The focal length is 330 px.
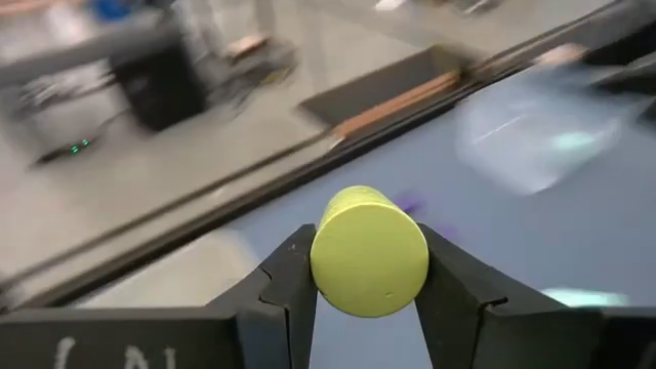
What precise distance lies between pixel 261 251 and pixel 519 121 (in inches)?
17.50

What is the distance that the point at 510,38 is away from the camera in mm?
2867

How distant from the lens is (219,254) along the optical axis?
313 millimetres

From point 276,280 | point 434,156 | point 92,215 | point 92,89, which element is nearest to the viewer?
point 276,280

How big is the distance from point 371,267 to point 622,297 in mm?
364

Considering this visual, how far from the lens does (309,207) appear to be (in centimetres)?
43.7

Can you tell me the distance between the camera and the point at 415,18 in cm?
340.9

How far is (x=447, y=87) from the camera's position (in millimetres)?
656

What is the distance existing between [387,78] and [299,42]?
1.145 meters

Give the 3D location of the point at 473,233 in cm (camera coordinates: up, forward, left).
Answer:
(-5.3, 38.5, -16.6)

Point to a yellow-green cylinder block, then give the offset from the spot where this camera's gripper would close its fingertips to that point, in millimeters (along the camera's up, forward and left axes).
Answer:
[370, 251], offset (3, -25, 0)

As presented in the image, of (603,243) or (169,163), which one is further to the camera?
(169,163)

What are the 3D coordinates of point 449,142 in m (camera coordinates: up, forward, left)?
(0.069, 0.513, -0.184)

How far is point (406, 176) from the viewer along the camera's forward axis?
1.528 ft

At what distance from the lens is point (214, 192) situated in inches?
67.50

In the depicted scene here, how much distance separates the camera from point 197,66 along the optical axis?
2150mm

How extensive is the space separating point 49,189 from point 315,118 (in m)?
1.579

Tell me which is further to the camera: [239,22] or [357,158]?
[239,22]
